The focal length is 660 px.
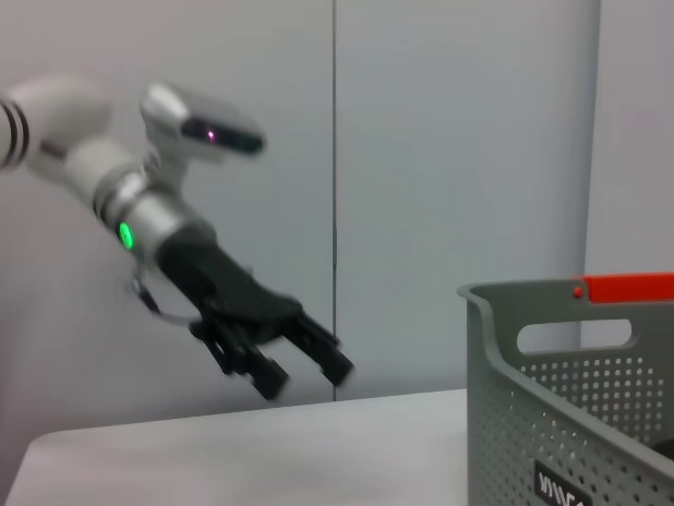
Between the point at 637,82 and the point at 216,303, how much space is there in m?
0.57

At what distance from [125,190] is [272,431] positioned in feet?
1.05

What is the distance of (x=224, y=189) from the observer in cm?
78.1

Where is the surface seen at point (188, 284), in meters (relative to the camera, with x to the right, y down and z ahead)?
(-0.113, 0.024, 0.503)

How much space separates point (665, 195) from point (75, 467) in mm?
674

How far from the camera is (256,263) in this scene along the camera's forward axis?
31.69 inches

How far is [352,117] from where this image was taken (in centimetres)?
80.3

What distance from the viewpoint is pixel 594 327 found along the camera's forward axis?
87.8 centimetres

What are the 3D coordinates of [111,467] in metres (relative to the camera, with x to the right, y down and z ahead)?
(-0.217, 0.206, 0.644)

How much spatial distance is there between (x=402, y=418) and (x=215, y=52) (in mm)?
466

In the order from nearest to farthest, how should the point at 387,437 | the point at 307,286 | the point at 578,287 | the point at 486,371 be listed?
the point at 486,371, the point at 578,287, the point at 387,437, the point at 307,286

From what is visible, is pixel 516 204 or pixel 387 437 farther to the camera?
pixel 516 204

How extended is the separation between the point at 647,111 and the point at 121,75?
1.932ft

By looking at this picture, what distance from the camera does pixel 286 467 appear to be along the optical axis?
2.085 ft

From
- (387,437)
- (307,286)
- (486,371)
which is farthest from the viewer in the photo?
(307,286)

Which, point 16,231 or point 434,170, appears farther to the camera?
point 434,170

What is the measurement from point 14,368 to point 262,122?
1.286 feet

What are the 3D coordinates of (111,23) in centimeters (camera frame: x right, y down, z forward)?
(-24.2, -24.7, 72.3)

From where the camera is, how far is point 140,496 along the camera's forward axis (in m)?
0.59

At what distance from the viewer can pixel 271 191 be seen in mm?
795

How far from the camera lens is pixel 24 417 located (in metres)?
0.76

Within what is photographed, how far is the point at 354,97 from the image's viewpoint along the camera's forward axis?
2.622ft

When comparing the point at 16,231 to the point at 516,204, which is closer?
the point at 16,231
